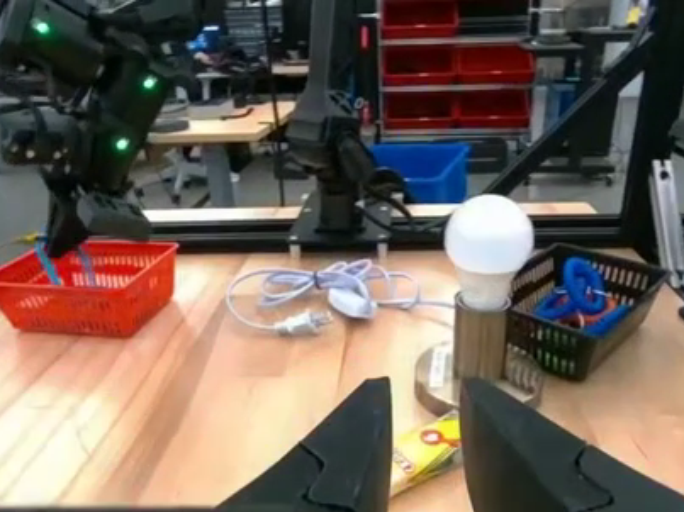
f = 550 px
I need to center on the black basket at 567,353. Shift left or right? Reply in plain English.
In the photo, the black basket at 567,353 is found to the right of the gripper.
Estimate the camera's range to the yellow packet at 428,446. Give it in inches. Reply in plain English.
The yellow packet at 428,446 has a depth from the camera of 13.7 inches.
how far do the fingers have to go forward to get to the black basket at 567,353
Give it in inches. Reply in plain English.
Looking down the gripper's axis, the fingertips are behind the black basket at 567,353 by 11.4 inches.
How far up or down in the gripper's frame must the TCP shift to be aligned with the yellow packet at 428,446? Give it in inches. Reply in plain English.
The gripper's vertical error to the yellow packet at 428,446, expressed in its own frame, is 5.7 inches down.
